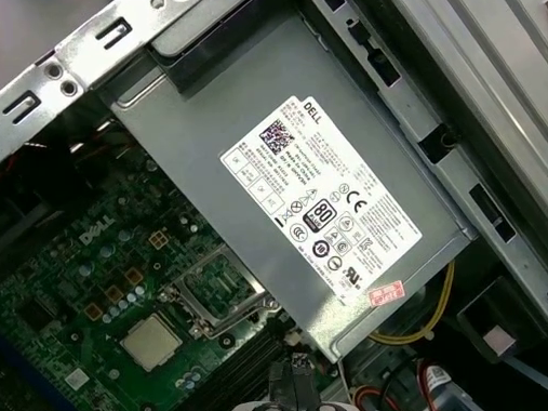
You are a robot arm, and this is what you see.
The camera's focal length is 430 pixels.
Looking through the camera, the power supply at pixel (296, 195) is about 6.5 inches away.
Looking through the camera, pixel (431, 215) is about 6.9 inches away.
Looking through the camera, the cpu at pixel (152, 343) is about 11.7 inches away.
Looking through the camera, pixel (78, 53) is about 5.3 inches away.
